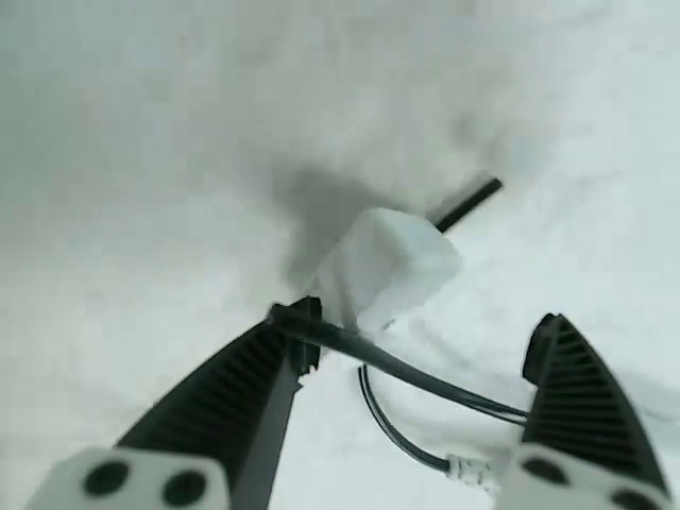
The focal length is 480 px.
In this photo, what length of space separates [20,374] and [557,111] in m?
0.184

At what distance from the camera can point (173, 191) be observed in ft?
0.445

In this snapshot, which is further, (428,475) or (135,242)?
(428,475)

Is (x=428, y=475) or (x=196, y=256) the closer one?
(x=196, y=256)

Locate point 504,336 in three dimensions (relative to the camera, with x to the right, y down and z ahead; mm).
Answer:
(53, 28, 164)

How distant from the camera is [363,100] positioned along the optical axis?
0.424ft

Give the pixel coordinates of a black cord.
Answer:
[468,203]

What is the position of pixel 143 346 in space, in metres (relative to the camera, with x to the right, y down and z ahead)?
(-0.066, 0.029, 0.155)

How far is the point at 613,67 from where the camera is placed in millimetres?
131

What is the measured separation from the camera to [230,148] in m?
0.132

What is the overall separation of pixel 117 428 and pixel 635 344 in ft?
0.603

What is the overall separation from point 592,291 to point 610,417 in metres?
0.081

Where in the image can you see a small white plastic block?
(388,266)

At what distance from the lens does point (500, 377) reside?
0.171m

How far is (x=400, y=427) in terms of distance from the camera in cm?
17.6

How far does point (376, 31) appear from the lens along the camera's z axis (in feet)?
0.399

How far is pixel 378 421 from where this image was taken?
0.172 meters

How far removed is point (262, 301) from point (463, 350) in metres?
0.070
